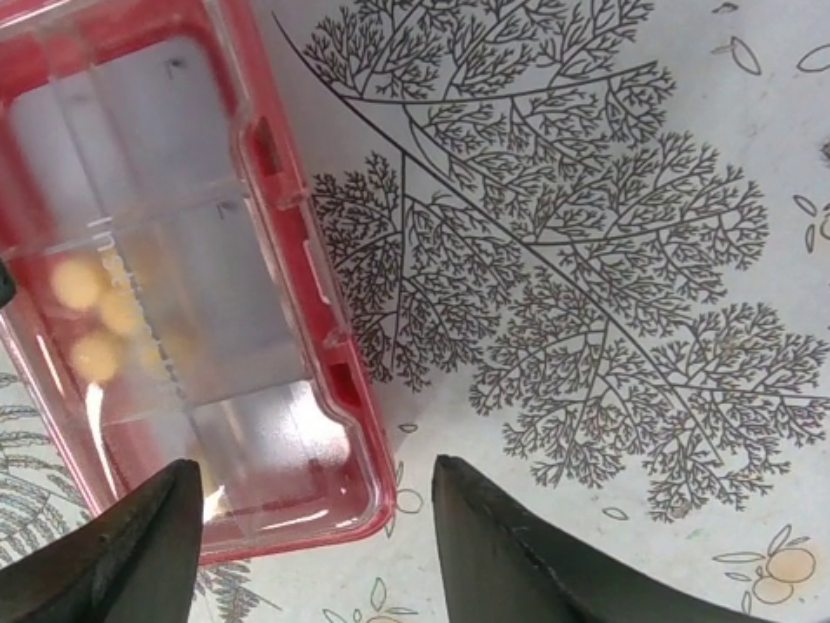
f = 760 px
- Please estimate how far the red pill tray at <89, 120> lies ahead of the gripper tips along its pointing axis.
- 0.046m
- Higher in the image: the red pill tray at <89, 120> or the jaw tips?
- the red pill tray at <89, 120>
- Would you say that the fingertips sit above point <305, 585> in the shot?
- yes
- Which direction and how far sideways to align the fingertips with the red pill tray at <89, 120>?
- left by 0.042m
